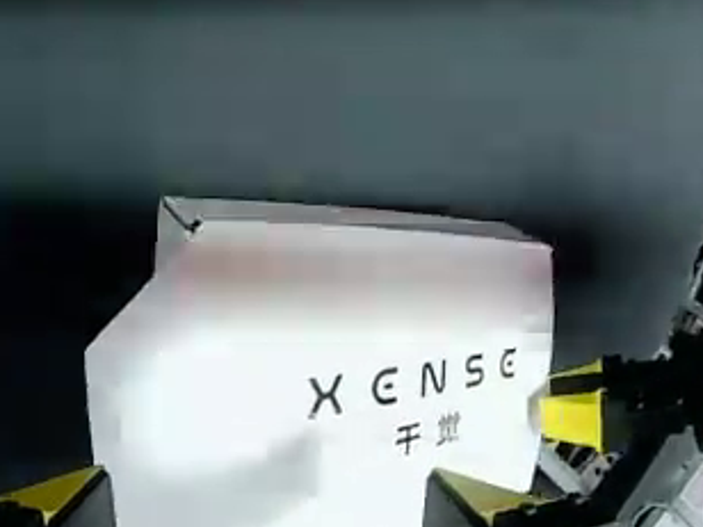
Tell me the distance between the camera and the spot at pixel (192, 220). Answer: Around 6 in.
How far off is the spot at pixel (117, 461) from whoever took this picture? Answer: Around 5 in.
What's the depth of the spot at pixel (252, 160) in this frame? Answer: Around 7 in.
